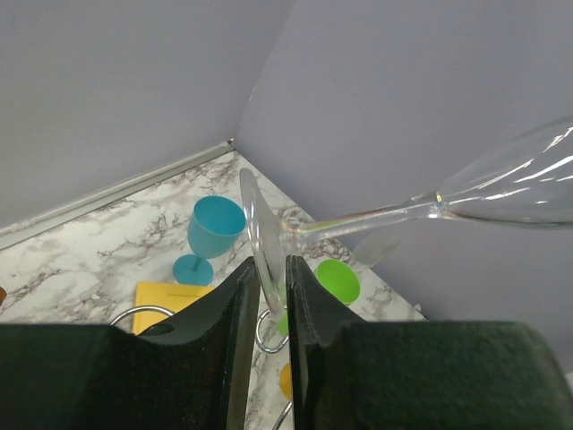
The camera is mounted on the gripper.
Which is further into the scene, the spot at pixel x=270, y=168 or the spot at pixel x=198, y=240?

The spot at pixel x=270, y=168.

Roughly how far is the spot at pixel x=509, y=51 from the spot at pixel x=270, y=168 in the actual scene?

0.59m.

Which of the spot at pixel x=272, y=150 and the spot at pixel x=524, y=374 is the camera farther from?

The spot at pixel x=272, y=150.

